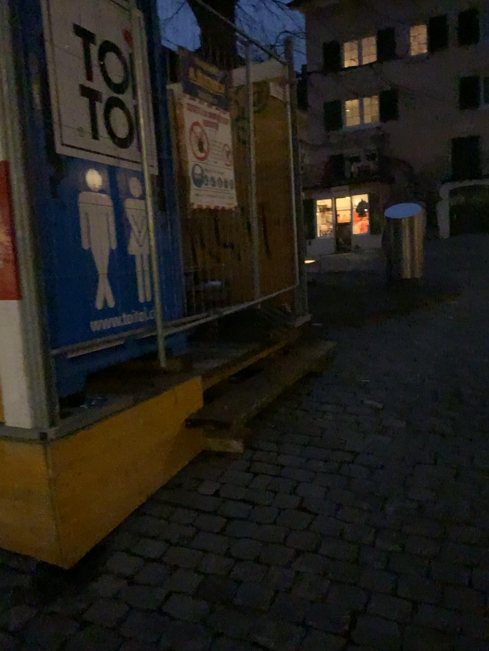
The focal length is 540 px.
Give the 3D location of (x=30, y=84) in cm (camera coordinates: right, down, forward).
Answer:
(-78, -86, 198)

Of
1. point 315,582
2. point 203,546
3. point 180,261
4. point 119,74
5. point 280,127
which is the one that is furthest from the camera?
point 280,127

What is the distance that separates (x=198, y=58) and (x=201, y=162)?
593 mm

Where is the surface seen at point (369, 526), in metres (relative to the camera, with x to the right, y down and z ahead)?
(0.52, 0.87, 2.24)

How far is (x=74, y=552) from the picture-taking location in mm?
2115

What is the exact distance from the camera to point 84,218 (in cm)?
238

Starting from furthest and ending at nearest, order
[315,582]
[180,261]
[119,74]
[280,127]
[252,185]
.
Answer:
[280,127] > [252,185] > [180,261] > [119,74] > [315,582]

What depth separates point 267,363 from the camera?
388 cm

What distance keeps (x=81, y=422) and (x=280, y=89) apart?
3236 mm

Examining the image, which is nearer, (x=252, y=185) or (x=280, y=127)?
(x=252, y=185)

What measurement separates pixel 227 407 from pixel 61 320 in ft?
3.65

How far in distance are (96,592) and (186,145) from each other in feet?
7.38

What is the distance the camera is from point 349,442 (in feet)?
9.92

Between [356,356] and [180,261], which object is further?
[356,356]

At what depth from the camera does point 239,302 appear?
12.3 feet

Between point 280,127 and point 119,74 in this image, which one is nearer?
point 119,74

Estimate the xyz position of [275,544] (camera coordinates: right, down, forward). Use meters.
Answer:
(0.13, 0.90, 2.16)

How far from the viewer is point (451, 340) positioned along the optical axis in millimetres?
4738

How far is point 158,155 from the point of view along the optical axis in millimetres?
2887

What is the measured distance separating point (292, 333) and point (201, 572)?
256cm

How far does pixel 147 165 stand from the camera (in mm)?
2803

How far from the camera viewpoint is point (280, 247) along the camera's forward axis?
453 centimetres

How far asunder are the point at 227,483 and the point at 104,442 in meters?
0.70
